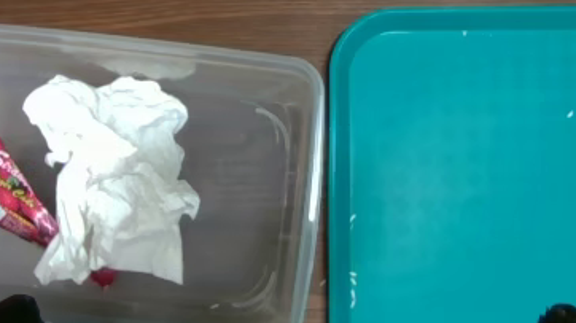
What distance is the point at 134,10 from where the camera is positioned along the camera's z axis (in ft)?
1.33

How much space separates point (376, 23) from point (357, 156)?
0.10 meters

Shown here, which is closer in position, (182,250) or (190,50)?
(190,50)

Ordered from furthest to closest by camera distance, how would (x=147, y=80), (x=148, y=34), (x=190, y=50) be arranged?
1. (x=148, y=34)
2. (x=147, y=80)
3. (x=190, y=50)

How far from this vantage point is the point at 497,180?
0.38 metres

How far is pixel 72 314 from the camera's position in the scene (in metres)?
0.39

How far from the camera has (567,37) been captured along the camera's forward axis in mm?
384

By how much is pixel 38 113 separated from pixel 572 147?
37.3 cm

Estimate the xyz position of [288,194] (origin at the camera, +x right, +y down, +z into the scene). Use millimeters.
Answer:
(1, 25, 387)

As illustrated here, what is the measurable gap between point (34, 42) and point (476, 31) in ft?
1.01

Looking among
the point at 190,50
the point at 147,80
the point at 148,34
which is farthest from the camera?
the point at 148,34

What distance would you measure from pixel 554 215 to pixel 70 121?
0.34 m

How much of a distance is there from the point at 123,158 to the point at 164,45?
83 millimetres

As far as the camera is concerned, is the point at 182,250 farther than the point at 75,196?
Yes

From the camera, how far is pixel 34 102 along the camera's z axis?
0.33 m

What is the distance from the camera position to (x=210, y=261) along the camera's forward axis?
0.39m

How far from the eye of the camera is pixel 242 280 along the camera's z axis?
0.39 m

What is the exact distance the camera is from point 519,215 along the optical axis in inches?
14.90

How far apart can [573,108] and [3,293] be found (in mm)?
446

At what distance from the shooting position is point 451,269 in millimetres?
379

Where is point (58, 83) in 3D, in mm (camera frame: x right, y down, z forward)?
(-152, -52, 340)

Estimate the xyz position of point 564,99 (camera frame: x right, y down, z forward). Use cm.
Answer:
(20.7, -4.7, 38.2)

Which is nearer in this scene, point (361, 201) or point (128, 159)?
point (128, 159)
